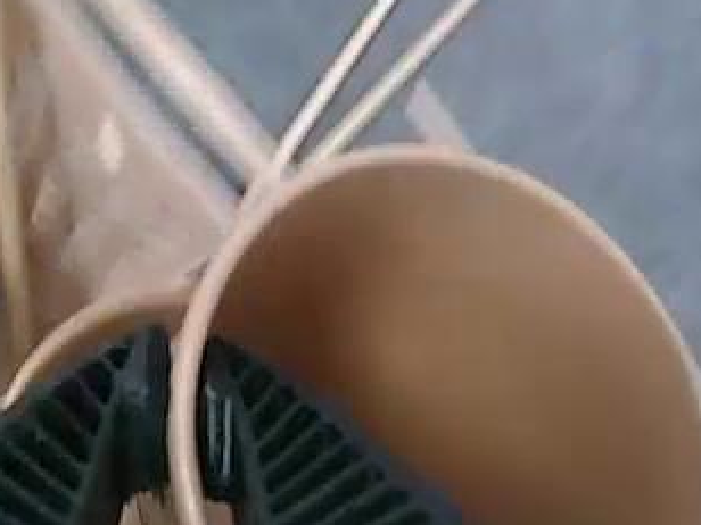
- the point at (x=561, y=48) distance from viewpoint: 46 cm
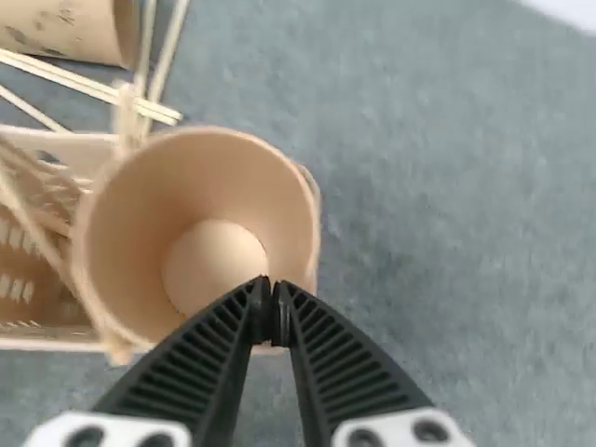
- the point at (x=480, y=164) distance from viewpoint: 38 cm
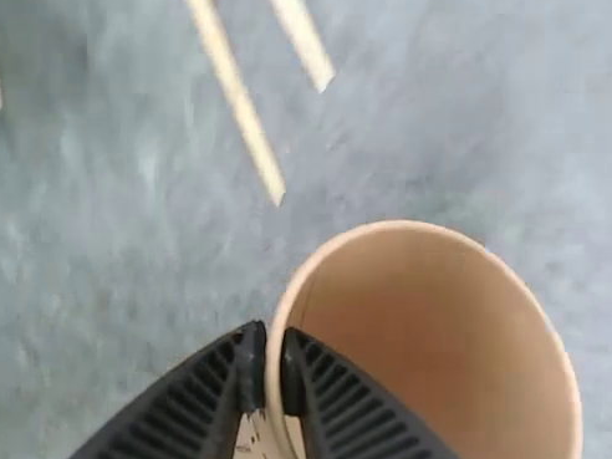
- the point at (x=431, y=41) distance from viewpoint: 33 cm
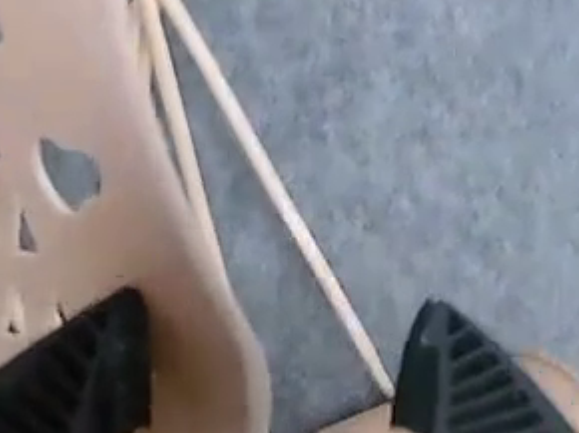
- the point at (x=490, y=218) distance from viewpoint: 41 cm
